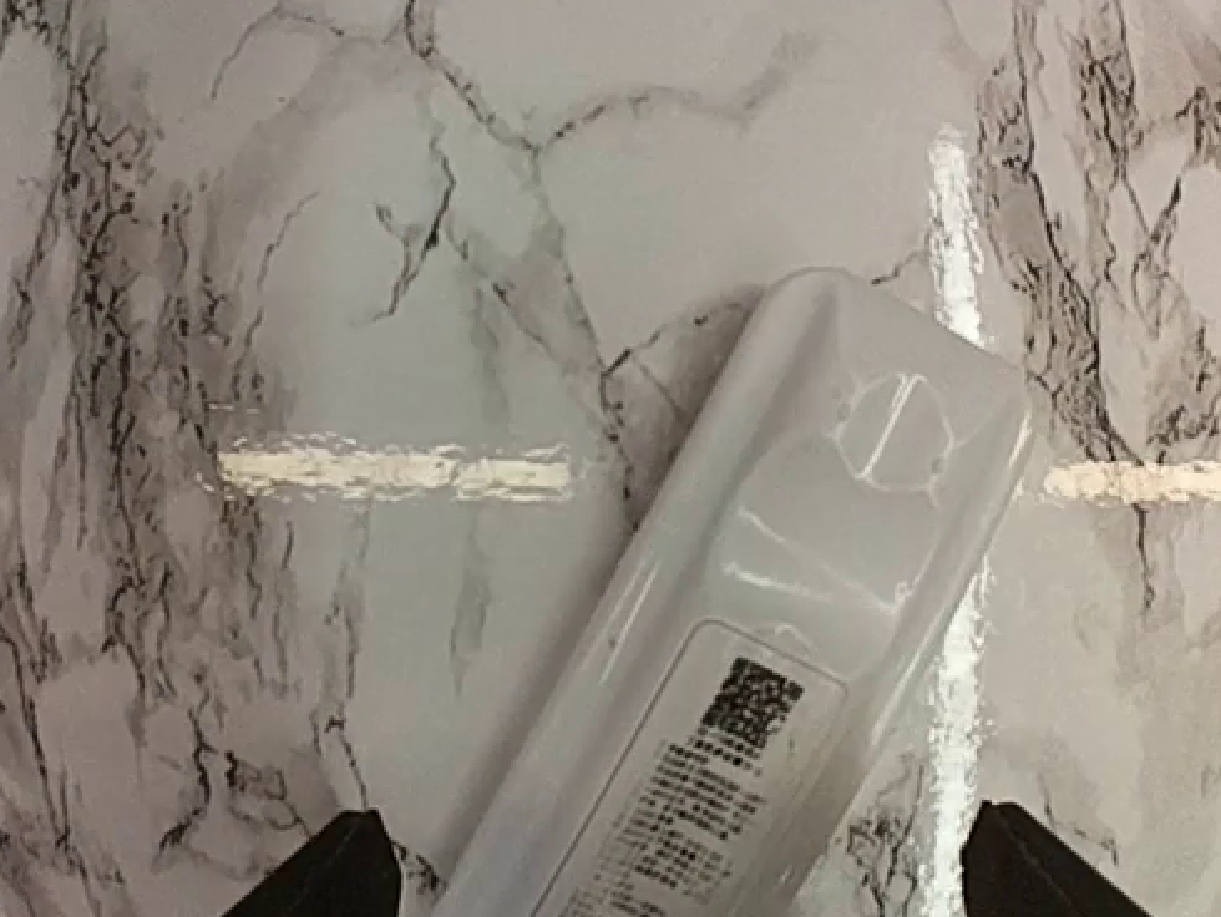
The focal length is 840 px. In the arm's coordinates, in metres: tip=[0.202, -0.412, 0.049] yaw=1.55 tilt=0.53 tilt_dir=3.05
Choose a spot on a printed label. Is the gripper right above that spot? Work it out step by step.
Printed label: pixel (723, 748)
Spot straight below the gripper: (675, 815)
Error right in the picture ≈ 0.007 m
Error up in the picture ≈ 0.010 m
Picture right, in the arm's axes = (cos(yaw), sin(yaw)) = (cos(1.55), sin(1.55)) = (0.021, 1.000)
Picture up, in the arm's axes = (-sin(yaw), cos(yaw)) = (-1.000, 0.021)
Move = error right × picture right + error up × picture up = 0.007 × (0.021, 1.000) + 0.010 × (-1.000, 0.021) = (-0.010, 0.007) m
Goal = tip + move = (0.202, -0.412) + (-0.010, 0.007) = (0.192, -0.405) m
Length of the move = √((-0.010)² + 0.007²) = 0.012 m
Lined up (within 0.02 m)? 0.012 < 0.02, so yes
